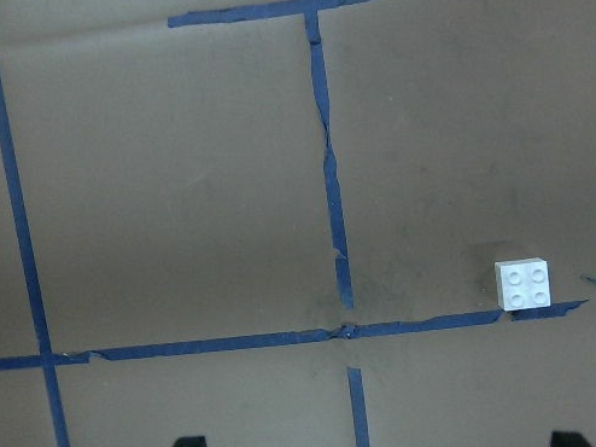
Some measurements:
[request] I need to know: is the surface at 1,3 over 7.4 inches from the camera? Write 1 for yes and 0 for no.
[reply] 1
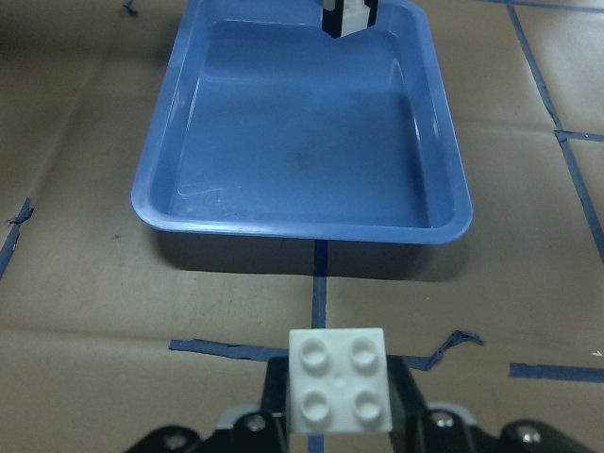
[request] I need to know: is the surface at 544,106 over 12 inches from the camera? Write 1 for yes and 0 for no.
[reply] 1
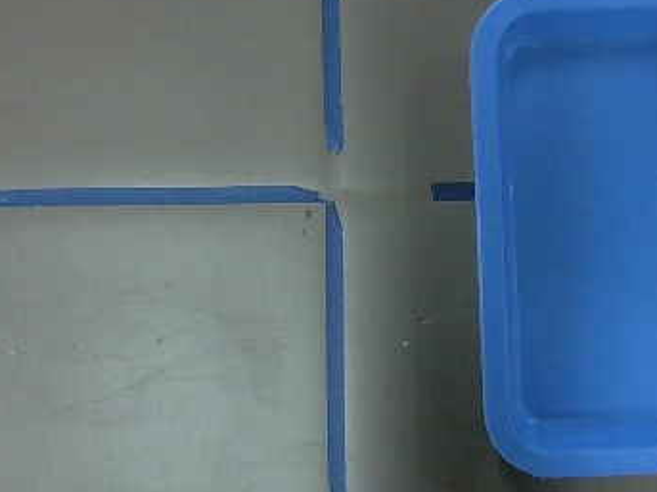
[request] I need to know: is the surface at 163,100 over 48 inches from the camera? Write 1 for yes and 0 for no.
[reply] 0
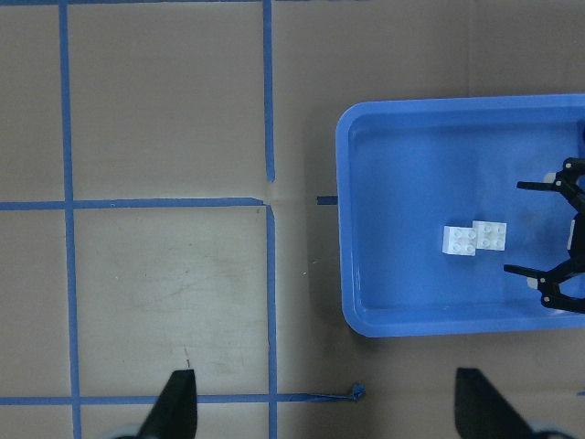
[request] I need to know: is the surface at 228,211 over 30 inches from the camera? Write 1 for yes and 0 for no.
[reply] 0
